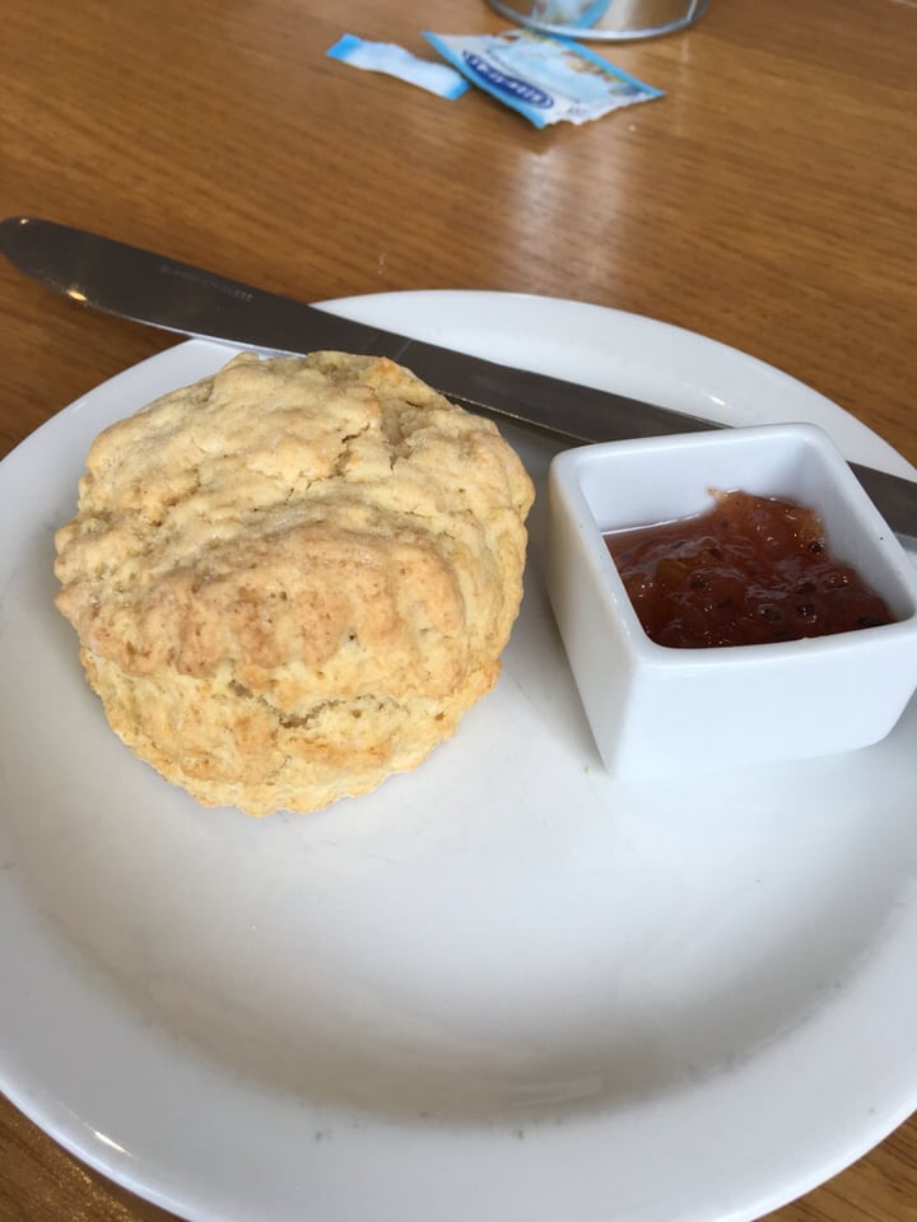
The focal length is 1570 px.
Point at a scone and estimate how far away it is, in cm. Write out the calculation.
Position in the image: (293, 574)
Edges: (106, 712), (496, 433)
Apparent size = √((496 - 106)² + (712 - 433)²) = 480 px
True size ≈ 7.5 cm
Depth = focal length · true size / apparent size = 1570 · 7.5 / 480 = 24.5 cm
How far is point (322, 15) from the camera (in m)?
0.464
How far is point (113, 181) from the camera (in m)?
0.389
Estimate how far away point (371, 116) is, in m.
0.420
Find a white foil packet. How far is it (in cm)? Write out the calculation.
Position in the image: (541, 75)
Edges: (424, 37), (661, 96)
Apparent size = √((661 - 424)² + (96 - 37)²) = 244 px
True size ≈ 6.8 cm
Depth = focal length · true size / apparent size = 1570 · 6.8 / 244 = 43.8 cm
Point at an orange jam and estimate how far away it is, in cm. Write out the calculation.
Position in the image: (740, 575)
Edges: (615, 563), (883, 601)
Apparent size = √((883 - 615)² + (601 - 563)²) = 271 px
True size ≈ 4.6 cm
Depth = focal length · true size / apparent size = 1570 · 4.6 / 271 = 26.6 cm
